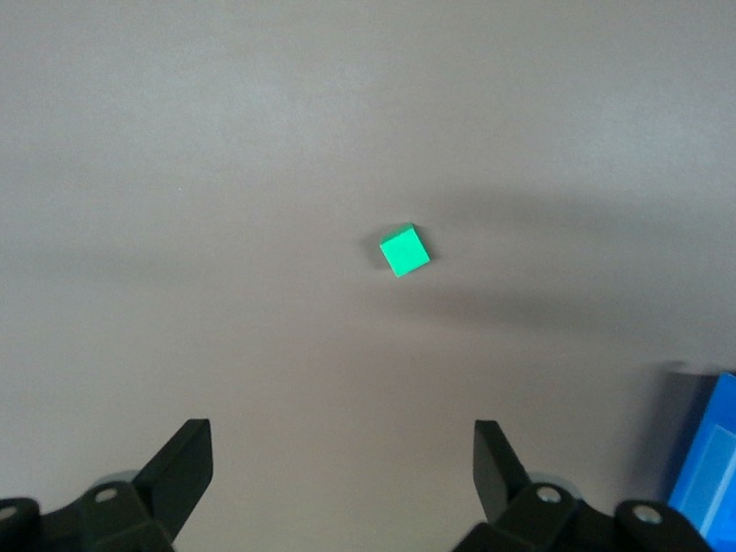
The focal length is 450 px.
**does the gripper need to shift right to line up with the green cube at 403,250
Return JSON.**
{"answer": true}

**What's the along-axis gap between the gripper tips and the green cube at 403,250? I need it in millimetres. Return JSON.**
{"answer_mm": 244}

